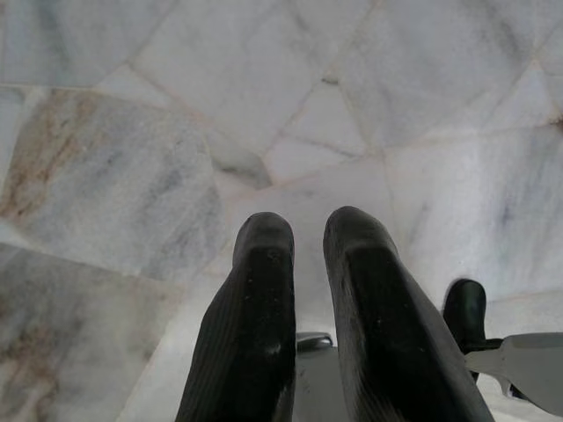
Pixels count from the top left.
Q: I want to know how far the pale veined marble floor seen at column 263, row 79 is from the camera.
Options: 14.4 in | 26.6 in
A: 26.6 in
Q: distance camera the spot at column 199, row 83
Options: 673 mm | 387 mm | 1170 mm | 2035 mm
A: 673 mm
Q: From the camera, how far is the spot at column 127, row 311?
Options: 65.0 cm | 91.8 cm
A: 65.0 cm
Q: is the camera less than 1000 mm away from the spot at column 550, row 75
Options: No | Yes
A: Yes
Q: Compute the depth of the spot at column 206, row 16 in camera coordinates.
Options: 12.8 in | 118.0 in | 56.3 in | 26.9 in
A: 26.9 in
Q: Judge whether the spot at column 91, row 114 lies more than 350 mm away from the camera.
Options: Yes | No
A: Yes
